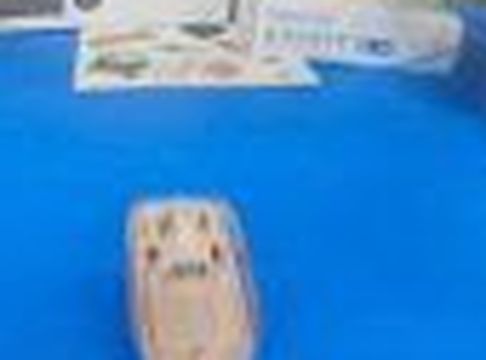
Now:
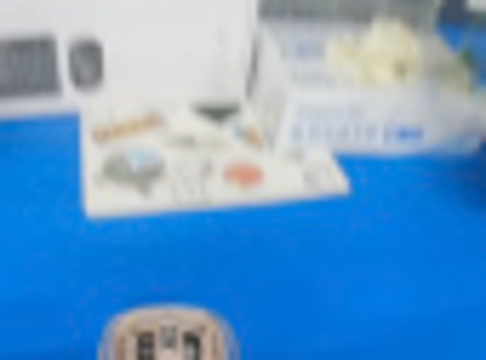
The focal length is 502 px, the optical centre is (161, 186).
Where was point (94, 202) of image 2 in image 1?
[82, 82]
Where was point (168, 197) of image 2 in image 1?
[150, 81]
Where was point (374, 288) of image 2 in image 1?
[339, 150]
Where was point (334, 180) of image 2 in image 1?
[305, 77]
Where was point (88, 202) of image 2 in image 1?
[77, 83]
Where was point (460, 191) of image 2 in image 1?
[431, 97]
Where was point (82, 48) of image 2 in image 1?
out of view
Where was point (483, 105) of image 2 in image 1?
[449, 22]
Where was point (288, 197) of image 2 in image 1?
[262, 87]
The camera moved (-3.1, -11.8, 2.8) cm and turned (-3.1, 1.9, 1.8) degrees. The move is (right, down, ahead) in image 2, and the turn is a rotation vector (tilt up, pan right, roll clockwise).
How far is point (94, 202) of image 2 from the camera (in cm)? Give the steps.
Same point in image 1: (82, 82)
Lens distortion: small
Corrected for the turn = (82, 82) rotated by (3.1, -1.9, -1.8) degrees = (60, 55)
Disparity in y = 55 − 202 = -147 px
Pixels from centre = 55 − 186 = -131 px
Depth = (focal length × move down − pixels from centre × move ahead) / disparity = (502 × (-11.8) − (-131) × 2.8) / (-147) = (-5923.6 − (-366.8)) / (-147) = -5556.8 / (-147) = 37.8 cm
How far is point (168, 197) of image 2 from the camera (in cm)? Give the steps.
Same point in image 1: (150, 81)
Lens distortion: small
Corrected for the turn = (150, 81) rotated by (3.1, -1.9, -1.8) degrees = (129, 53)
Disparity in y = 53 − 197 = -144 px
Pixels from centre = 53 − 186 = -133 px
Depth = (focal length × move down − pixels from centre × move ahead) / disparity = (502 × (-11.8) − (-133) × 2.8) / (-144) = (-5923.6 − (-372.4)) / (-144) = -5551.2 / (-144) = 38.5 cm
